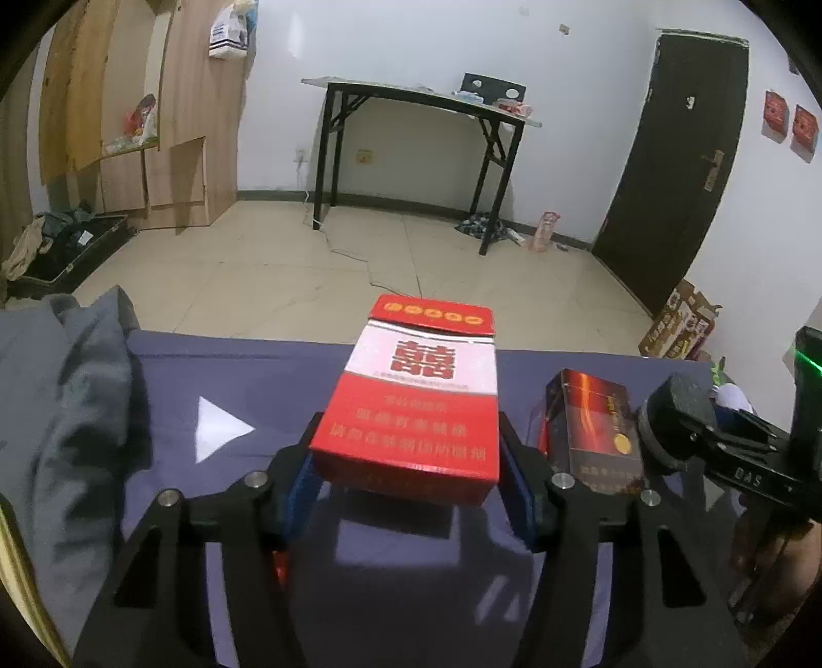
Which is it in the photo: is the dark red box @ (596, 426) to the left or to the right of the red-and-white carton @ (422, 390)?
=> Right.
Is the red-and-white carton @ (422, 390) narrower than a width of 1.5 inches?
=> No.
